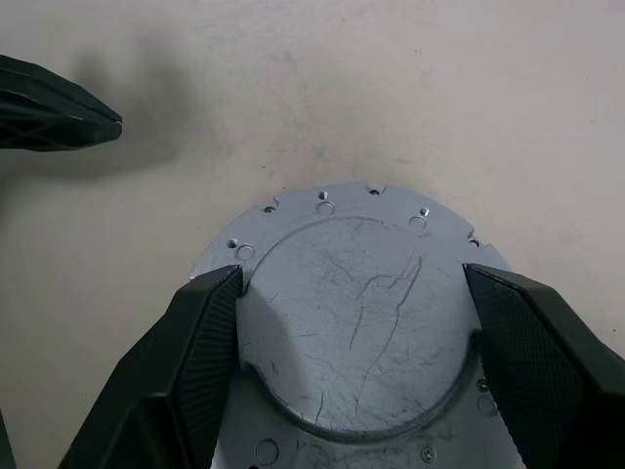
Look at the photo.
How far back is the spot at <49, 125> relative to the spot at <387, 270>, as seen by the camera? about 4.0 cm
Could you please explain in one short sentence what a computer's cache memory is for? Cache memory keeps frequently used data close to the processor so that it can be accessed quickly.
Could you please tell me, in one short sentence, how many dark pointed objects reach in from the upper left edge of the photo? There is one dark pointed object reaching in from the upper left edge.
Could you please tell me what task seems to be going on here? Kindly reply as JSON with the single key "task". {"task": "gripping or positioning around a round silver metal part"}
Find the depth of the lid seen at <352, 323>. about 9.0 cm
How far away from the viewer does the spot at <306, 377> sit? about 8.3 cm
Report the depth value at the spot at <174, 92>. about 18.5 cm
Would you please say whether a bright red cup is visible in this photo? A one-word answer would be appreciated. No
